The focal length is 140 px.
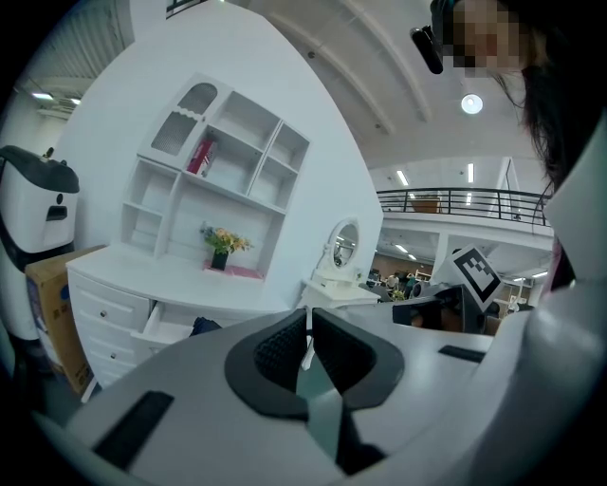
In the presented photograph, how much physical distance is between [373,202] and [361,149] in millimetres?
3949

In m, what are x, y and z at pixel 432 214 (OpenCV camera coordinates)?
(3.581, -0.779, 3.199)

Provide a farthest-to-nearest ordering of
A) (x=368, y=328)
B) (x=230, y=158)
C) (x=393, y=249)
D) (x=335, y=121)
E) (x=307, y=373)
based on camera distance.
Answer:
(x=393, y=249) > (x=335, y=121) > (x=307, y=373) > (x=230, y=158) > (x=368, y=328)

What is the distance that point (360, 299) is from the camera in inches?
56.52

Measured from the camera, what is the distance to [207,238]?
33.23 inches

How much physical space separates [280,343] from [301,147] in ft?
4.38

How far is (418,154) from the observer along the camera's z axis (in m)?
3.72

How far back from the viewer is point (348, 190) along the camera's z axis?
174.5 cm

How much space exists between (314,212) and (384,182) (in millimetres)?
5190

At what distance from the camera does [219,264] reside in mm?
840

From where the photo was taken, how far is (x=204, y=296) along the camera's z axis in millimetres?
505

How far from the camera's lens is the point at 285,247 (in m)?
1.32

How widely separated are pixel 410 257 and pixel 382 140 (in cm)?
493.2

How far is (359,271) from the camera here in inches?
79.25

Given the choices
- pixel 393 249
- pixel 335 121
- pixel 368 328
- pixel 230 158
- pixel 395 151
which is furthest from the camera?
pixel 393 249

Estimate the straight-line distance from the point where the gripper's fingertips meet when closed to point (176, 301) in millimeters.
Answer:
571

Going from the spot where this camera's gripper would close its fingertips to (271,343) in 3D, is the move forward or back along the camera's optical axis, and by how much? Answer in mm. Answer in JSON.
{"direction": "back", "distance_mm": 43}

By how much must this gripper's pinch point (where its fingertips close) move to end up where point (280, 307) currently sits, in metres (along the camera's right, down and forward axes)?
(-0.137, 0.283, 0.581)

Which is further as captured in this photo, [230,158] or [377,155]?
[377,155]

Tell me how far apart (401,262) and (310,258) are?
6231 mm

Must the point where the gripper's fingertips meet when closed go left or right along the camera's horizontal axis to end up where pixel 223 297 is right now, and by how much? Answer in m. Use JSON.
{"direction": "left", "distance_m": 0.375}

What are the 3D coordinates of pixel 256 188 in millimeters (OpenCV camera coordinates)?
(-390, -426, 1070)

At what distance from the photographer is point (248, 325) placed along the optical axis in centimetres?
7.7

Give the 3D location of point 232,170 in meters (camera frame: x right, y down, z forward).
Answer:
(-0.542, -0.534, 0.938)

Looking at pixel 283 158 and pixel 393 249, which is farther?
pixel 393 249

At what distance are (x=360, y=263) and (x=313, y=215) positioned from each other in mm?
1207

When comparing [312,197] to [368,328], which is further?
[312,197]
